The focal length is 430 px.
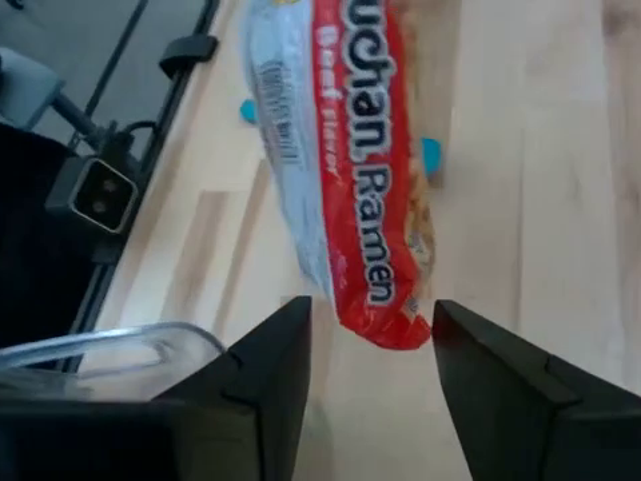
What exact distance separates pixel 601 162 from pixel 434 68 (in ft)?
0.42

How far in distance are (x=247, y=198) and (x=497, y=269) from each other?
0.17 meters

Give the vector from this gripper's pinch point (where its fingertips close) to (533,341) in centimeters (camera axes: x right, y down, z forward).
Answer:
(8.9, 2.9, 9.7)

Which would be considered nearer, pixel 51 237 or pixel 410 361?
pixel 410 361

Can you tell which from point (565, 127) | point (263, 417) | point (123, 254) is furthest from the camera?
point (123, 254)

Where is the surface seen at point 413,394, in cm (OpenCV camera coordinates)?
(4.6, 7.7, 21.6)

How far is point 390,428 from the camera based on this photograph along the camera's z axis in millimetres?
213

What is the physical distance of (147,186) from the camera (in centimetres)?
35.4

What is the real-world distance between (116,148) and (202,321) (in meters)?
0.16

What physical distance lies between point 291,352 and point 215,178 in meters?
0.27

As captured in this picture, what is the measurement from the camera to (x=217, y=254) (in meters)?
0.30

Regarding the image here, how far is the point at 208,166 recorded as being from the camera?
1.111 ft

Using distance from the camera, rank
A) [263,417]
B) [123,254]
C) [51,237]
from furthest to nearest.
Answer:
1. [51,237]
2. [123,254]
3. [263,417]

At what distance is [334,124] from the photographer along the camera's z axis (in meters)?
0.09

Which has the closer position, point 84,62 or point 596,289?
point 596,289

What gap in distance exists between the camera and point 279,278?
0.896 ft

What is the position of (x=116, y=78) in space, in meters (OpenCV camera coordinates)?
(-0.949, -0.756, 2.045)

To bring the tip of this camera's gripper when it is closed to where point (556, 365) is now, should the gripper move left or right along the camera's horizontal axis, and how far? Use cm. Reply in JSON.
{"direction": "right", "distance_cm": 2.4}

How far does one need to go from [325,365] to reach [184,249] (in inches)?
5.45

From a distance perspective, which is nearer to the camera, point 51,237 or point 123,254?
point 123,254

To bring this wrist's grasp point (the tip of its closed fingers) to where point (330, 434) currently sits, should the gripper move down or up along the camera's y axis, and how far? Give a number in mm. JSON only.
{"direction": "down", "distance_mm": 81}

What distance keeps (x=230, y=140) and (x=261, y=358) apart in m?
0.29

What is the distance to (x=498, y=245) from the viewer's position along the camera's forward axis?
23.1 cm

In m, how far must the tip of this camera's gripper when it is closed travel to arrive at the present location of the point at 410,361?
0.13

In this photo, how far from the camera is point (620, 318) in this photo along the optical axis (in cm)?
19.6

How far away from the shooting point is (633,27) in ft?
0.84

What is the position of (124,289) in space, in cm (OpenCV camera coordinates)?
(-14.1, 3.5, 31.7)
